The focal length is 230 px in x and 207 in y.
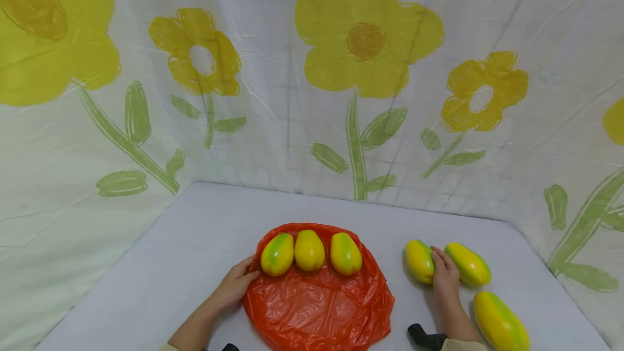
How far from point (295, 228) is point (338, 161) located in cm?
22.5

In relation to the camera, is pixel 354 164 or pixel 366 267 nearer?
pixel 366 267

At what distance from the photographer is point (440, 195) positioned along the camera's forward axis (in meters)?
0.661

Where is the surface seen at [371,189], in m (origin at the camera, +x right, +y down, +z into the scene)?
(0.166, 0.046, 0.682)

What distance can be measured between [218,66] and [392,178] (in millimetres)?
523

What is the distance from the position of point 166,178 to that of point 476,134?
773 millimetres

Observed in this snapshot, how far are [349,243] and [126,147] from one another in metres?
0.520

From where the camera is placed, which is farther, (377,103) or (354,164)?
(354,164)

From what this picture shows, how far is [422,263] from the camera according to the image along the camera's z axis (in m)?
0.499

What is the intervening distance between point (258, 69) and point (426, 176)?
1.658ft

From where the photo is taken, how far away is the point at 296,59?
1.581ft

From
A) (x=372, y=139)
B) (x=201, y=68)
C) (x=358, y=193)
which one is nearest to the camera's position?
(x=201, y=68)

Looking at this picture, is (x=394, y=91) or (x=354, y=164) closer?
(x=394, y=91)

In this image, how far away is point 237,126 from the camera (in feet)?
1.936

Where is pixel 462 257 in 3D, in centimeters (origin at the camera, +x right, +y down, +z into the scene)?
(32.5, 20.2, 51.1)

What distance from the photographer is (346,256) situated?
0.483m

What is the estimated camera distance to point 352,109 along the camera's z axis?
52.7cm

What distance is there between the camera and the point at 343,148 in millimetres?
594

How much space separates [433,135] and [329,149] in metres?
0.249

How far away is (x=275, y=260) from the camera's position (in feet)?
1.550

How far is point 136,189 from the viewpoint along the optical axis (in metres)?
0.491

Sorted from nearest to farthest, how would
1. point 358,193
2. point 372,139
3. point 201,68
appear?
1. point 201,68
2. point 372,139
3. point 358,193

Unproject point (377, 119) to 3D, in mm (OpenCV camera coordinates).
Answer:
(143, -146, 537)
